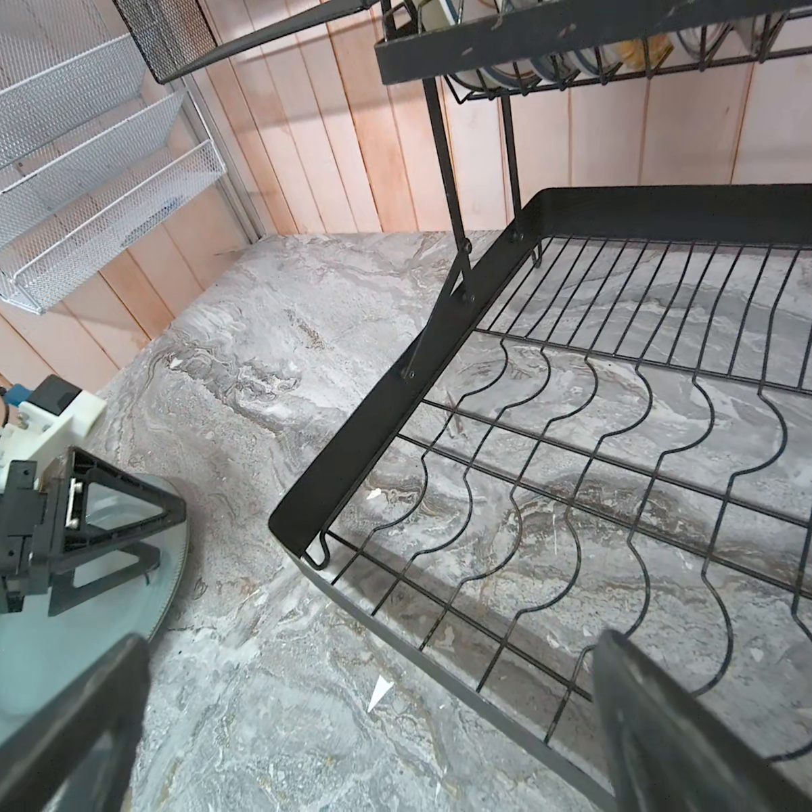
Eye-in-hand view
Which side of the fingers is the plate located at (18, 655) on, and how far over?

left: 11.3 in

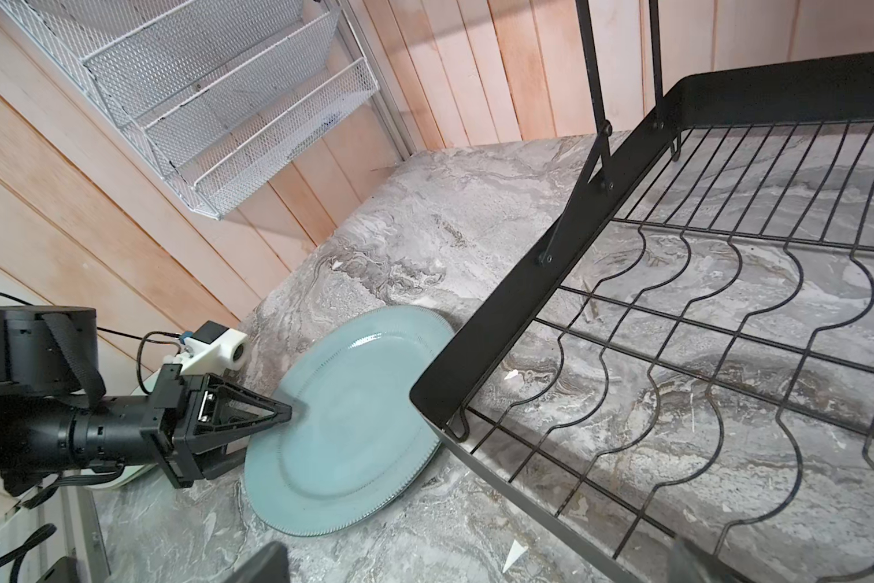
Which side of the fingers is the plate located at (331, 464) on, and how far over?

left: 4.9 in

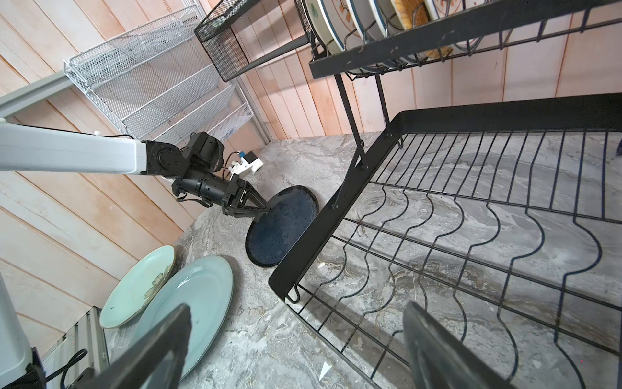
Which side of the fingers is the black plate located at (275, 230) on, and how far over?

left: 1.6 in

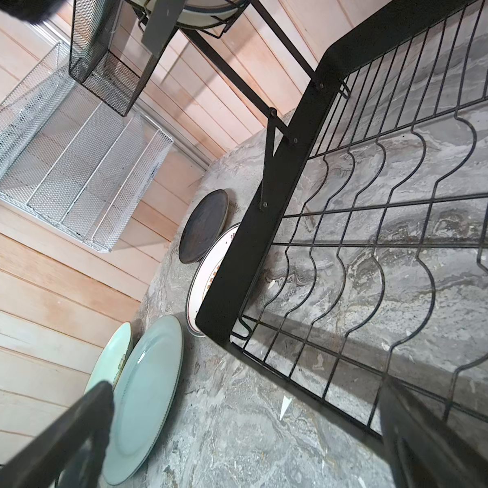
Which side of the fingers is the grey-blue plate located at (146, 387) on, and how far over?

left: 6.3 in

